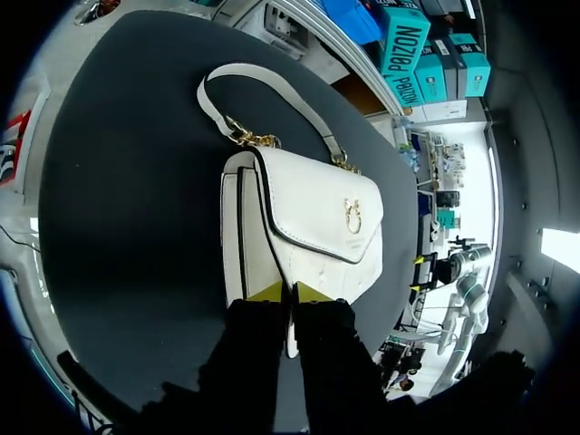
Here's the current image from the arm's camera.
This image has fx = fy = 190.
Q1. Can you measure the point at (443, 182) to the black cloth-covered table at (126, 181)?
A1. That's roughly 560.3 cm.

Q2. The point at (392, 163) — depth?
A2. 49.1 cm.

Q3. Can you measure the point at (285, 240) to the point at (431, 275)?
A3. 68.0 cm

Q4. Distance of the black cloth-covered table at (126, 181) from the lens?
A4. 9.1 cm from the camera.

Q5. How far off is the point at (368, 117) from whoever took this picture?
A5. Roughly 106.6 cm.

